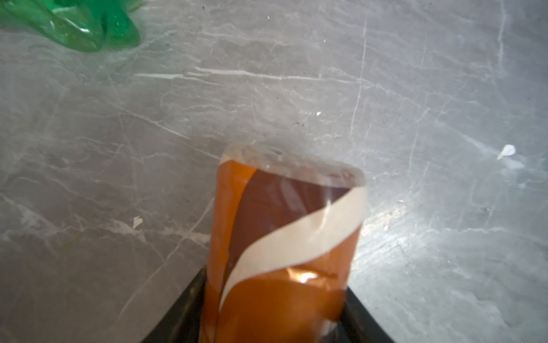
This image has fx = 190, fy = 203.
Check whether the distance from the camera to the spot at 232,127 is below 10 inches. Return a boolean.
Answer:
true
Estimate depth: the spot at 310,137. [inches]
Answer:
5
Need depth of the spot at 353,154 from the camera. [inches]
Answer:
5
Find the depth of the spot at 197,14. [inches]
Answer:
5
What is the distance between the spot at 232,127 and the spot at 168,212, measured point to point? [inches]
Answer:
3
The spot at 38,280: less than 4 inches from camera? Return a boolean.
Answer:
false
